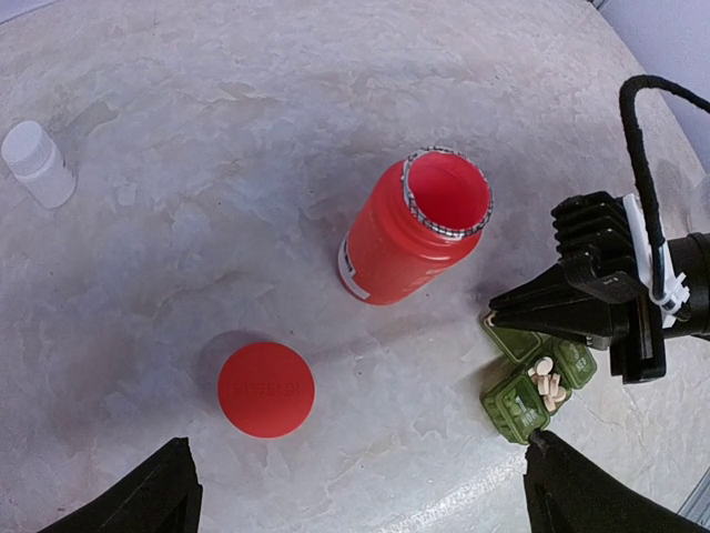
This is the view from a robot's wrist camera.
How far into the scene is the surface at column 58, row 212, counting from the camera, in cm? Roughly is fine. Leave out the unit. 21
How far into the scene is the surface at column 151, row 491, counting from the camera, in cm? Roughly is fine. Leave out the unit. 7
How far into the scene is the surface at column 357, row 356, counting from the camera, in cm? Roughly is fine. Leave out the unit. 23
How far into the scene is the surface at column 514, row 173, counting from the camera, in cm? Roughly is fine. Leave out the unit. 31
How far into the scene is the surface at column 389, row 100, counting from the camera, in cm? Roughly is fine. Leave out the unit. 30
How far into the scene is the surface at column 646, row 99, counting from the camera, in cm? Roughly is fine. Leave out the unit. 45
